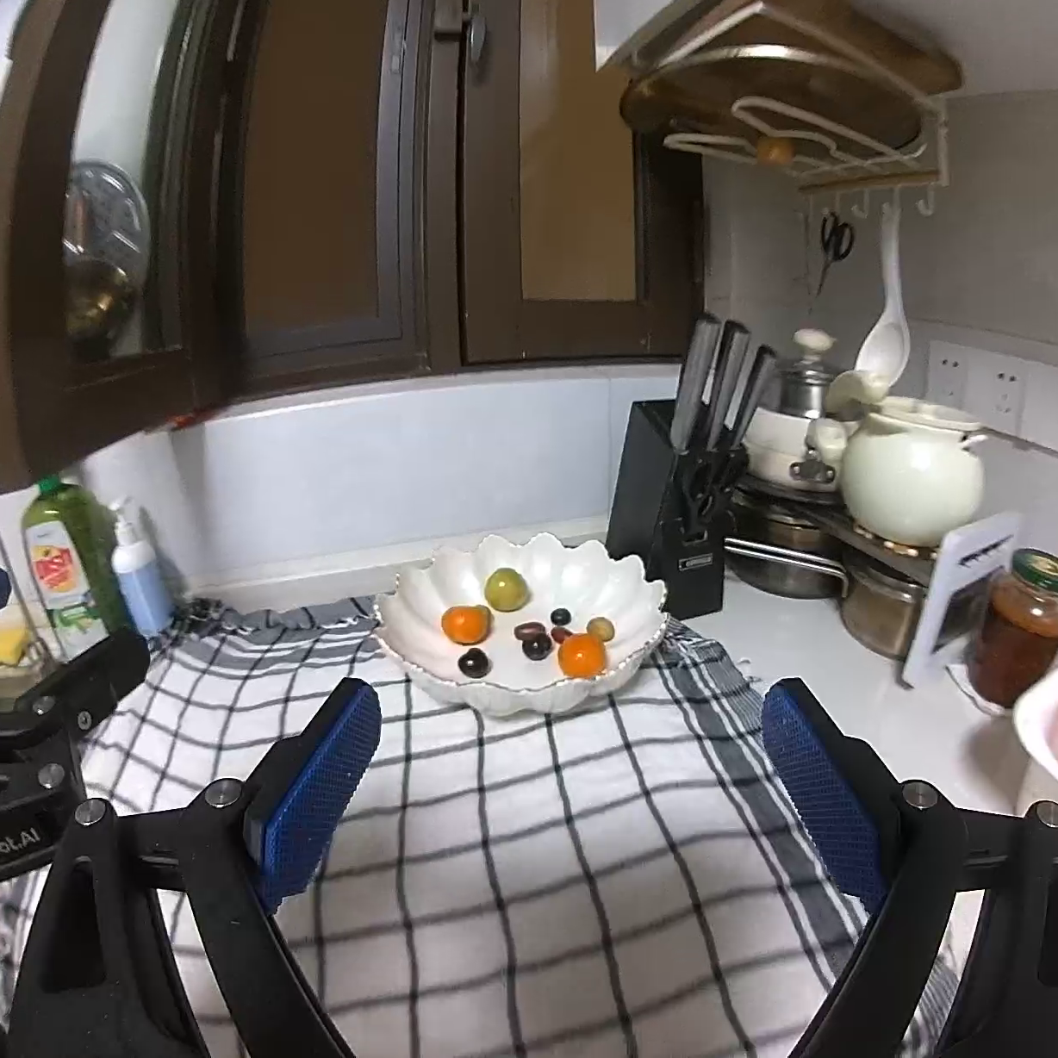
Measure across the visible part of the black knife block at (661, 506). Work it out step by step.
Physical size ≈ 13.9 cm
Endpoints: (613, 499), (729, 518)
Size in the image = √((729 - 613)² + (518 - 499)²) = 118 px
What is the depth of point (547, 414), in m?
0.646
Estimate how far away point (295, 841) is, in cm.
6.9
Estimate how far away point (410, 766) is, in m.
0.385
